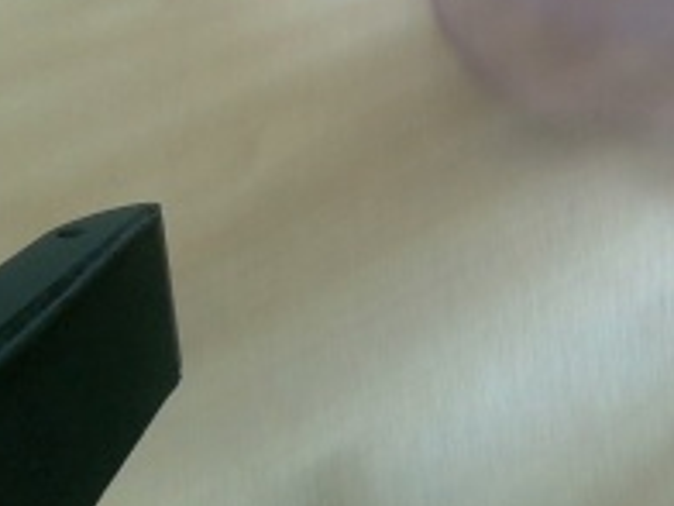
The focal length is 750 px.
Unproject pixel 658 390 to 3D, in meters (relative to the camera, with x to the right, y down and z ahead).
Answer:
(0.062, 0.027, 0.138)

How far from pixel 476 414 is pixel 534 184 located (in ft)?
0.17

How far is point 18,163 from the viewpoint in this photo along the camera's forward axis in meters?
0.20

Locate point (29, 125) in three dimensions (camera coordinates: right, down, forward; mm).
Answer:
(-75, -32, 200)

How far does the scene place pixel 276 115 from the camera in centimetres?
18.7

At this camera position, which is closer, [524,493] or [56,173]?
[524,493]

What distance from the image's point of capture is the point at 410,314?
155 mm

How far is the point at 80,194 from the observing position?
18.7cm

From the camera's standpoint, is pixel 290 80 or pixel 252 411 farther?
pixel 290 80

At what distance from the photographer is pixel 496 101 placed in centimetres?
17.5

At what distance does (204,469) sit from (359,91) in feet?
0.30

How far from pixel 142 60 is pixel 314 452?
114mm

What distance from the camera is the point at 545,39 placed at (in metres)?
0.18

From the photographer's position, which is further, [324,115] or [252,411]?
[324,115]

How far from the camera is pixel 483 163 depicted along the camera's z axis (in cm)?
16.8

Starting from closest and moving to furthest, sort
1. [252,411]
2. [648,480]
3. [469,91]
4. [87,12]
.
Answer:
[648,480] < [252,411] < [469,91] < [87,12]

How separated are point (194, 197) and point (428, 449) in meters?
0.08

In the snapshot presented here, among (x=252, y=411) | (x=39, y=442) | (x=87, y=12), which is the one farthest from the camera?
(x=87, y=12)

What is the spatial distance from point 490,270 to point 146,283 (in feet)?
0.29

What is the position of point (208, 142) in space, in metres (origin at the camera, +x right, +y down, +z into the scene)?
(-0.030, -0.027, 0.186)

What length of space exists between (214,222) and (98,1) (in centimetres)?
8.4

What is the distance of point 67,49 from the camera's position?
21.0cm

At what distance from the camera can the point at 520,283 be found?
0.15m
